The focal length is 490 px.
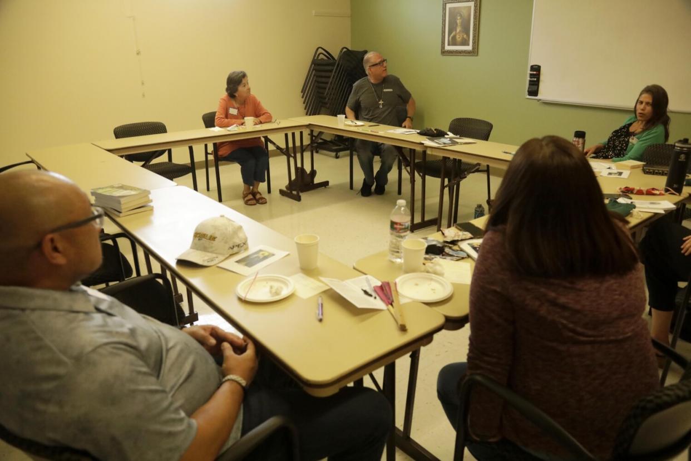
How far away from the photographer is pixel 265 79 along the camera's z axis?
6.30 meters

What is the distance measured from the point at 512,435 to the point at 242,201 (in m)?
3.94

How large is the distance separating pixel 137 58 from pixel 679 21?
203 inches

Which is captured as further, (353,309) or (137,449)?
(353,309)

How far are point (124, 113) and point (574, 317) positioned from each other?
5.49m

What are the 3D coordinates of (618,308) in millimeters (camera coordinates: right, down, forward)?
(573, 164, 1020)

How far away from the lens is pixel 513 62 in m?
5.08

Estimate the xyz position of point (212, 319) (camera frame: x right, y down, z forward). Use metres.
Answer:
(-0.72, 0.48, 2.63)

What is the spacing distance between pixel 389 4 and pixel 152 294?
5.55 meters

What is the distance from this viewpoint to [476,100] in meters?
5.52

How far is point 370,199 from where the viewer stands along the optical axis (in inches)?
186

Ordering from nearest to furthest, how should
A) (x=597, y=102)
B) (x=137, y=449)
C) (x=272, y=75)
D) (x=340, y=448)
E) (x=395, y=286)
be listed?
(x=137, y=449)
(x=340, y=448)
(x=395, y=286)
(x=597, y=102)
(x=272, y=75)

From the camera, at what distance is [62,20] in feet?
15.9

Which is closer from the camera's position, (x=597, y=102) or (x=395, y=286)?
(x=395, y=286)

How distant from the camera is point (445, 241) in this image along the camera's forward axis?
74.6 inches

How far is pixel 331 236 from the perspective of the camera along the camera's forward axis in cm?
381

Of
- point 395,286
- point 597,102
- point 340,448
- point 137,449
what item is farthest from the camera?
point 597,102

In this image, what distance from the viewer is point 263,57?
622 centimetres

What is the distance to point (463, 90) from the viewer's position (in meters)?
5.62

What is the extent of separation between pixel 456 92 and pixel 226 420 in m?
5.27

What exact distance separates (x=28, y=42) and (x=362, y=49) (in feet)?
13.1

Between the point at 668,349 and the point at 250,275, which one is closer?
the point at 668,349

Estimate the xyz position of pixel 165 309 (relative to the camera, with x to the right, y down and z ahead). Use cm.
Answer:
(-68, 30, 183)
